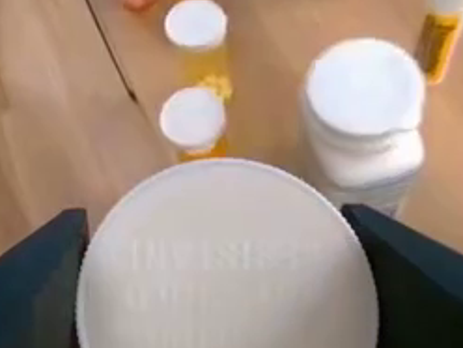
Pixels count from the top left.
Give me the width of the white cap located at (364, 83), please.
(A) 0.068m
(B) 0.120m
(C) 0.039m
(D) 0.211m
C
